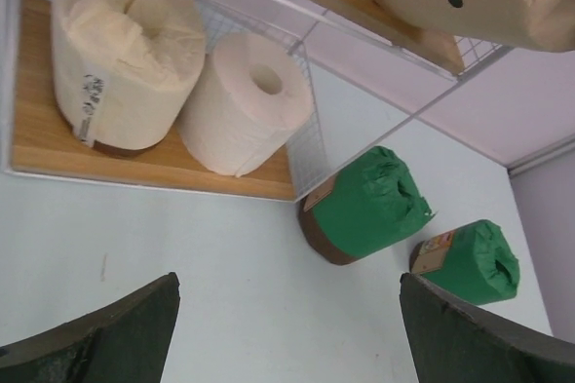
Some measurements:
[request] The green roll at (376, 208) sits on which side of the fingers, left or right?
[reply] For the green roll at (376, 208), it's right.
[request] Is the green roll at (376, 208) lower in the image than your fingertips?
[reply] No.
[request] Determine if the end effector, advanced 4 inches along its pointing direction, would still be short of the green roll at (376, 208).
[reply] yes
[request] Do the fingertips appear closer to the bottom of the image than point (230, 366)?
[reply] No.
